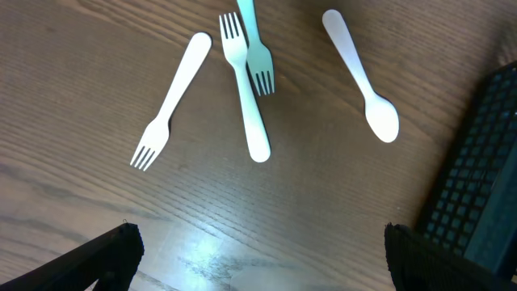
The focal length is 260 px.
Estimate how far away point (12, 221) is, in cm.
28.2
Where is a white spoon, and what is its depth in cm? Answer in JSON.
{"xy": [381, 114], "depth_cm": 28.6}
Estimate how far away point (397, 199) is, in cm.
29.0
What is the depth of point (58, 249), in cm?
28.3
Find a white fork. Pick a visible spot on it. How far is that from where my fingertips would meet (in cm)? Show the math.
Where the fingertips would meet: at (258, 238), depth: about 9.5 cm
White fork: at (153, 141), depth: about 28.4 cm
Ahead = object depth - fingertip depth = 28.4 - 9.5 = 18.9 cm
Right of the fingertips: about -11.5 cm
Down from the fingertips: about -3.9 cm
Distance = sqrt(ahead^2 + right^2 + down^2) = sqrt(18.9^2 + (-11.5)^2 + (-3.9)^2) = 22.5 cm
